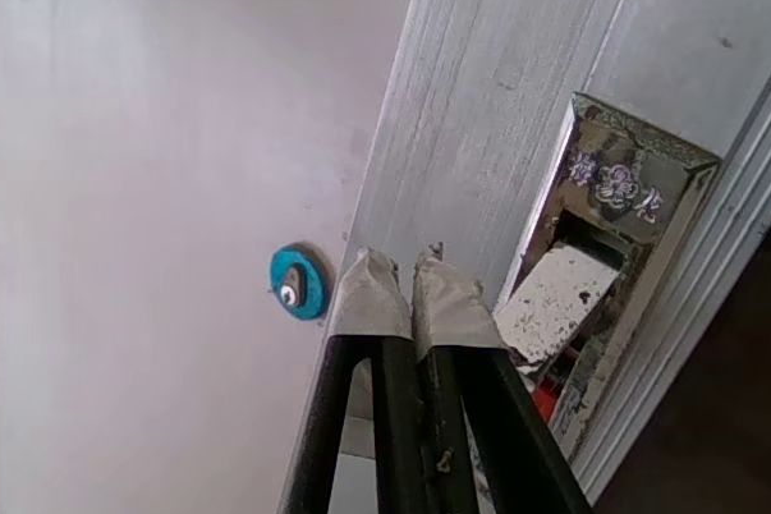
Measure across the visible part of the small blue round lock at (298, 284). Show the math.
Actual size ≈ 5.2 cm
Endpoints: (280, 248), (315, 318)
Size in the image = √((315 - 280)² + (318 - 248)²) = 78 px
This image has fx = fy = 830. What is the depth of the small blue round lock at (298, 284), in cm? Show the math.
Distance = focal length · actual size / size in the image = 830 · 5.2 / 78 = 55.3 cm
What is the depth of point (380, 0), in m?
0.44
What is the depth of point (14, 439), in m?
1.01
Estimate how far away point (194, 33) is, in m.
0.55
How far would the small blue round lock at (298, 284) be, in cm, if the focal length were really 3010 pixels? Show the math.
Distance = focal length · actual size / size in the image = 3010 · 5.2 / 78 = 200.7 cm
